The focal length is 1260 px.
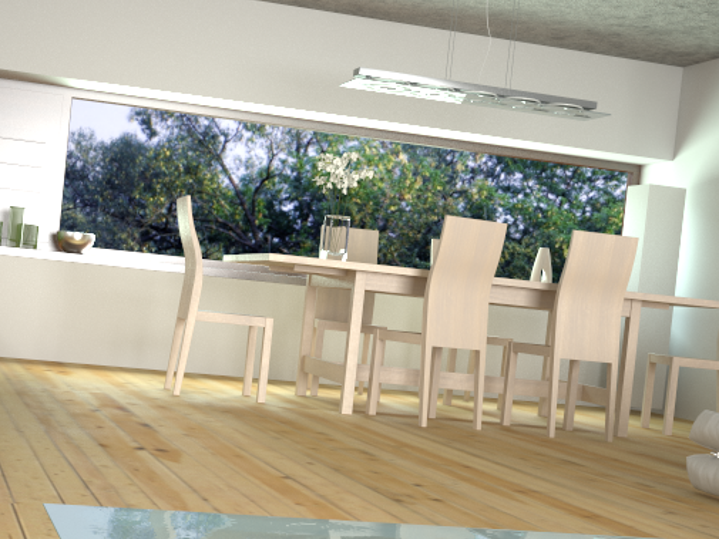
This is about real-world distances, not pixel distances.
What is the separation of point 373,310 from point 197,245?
2.39m

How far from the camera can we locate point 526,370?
8915 millimetres

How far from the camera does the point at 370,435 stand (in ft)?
17.7

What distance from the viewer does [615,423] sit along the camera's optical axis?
6761 millimetres

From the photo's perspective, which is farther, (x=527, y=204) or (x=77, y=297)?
(x=527, y=204)

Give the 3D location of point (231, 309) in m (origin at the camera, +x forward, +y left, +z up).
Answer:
(8.20, 0.84, -0.26)

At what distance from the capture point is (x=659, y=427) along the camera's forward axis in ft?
25.4

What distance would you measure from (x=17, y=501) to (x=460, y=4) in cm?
565

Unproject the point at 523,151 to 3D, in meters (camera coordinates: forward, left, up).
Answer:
(9.33, -1.17, 0.85)

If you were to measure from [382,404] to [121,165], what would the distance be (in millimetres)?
2555

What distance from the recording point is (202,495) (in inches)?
132

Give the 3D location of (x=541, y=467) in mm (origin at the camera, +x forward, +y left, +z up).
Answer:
(4932, -696, -763)

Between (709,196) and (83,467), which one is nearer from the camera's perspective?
(83,467)

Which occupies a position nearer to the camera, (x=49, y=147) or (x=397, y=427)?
(x=397, y=427)

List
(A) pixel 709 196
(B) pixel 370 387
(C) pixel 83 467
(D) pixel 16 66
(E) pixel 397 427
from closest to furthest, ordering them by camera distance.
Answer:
(C) pixel 83 467 → (E) pixel 397 427 → (B) pixel 370 387 → (D) pixel 16 66 → (A) pixel 709 196

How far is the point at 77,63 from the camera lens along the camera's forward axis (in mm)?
7855

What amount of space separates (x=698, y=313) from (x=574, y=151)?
1.43 meters

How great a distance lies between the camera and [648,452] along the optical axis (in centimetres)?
601

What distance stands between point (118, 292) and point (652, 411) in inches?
153

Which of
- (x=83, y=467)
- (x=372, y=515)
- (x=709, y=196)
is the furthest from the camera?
(x=709, y=196)

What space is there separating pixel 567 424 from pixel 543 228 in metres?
2.87

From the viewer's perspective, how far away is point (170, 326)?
806cm

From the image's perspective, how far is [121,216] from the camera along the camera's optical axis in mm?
8381
